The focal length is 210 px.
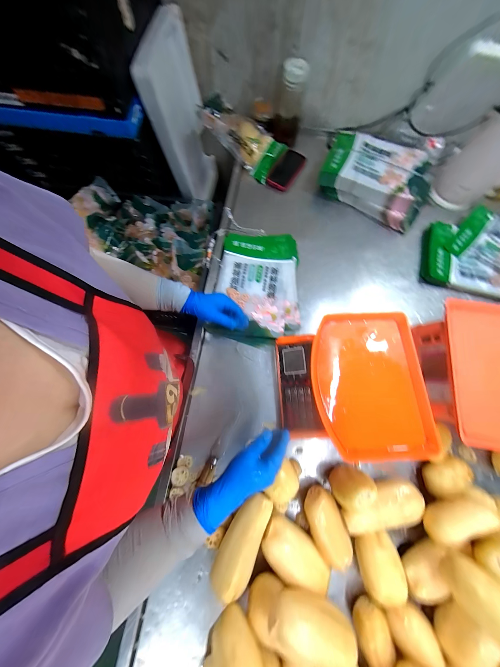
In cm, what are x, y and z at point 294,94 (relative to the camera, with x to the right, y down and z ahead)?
(13.6, -73.1, 64.7)

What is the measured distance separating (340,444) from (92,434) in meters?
0.390

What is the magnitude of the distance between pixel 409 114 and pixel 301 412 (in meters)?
1.023

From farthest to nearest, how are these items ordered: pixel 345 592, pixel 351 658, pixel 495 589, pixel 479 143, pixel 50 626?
pixel 479 143 > pixel 345 592 > pixel 495 589 > pixel 351 658 > pixel 50 626

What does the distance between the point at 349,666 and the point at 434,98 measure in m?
1.314

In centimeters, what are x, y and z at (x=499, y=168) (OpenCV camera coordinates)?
(73.4, -48.6, 62.2)

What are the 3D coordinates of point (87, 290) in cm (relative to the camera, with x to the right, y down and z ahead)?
(-15.9, -4.2, 20.6)

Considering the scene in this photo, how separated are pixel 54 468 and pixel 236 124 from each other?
0.987m

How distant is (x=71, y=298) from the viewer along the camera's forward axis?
7.63 inches

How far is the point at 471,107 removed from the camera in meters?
0.641

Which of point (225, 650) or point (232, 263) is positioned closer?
point (225, 650)

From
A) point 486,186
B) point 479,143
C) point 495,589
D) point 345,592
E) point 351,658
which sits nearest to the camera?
point 351,658

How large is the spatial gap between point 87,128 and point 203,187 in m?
0.539

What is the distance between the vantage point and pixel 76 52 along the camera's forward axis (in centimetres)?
42.2

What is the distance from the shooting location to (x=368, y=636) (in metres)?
0.383

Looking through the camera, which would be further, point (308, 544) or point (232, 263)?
point (232, 263)

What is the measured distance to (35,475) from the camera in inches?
6.00

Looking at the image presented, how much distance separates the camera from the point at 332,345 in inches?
17.89

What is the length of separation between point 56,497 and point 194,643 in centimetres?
53.1

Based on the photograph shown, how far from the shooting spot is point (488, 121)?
0.589 m

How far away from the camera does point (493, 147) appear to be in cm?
58.8

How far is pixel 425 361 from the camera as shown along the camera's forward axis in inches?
20.45

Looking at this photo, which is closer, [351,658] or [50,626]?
[50,626]
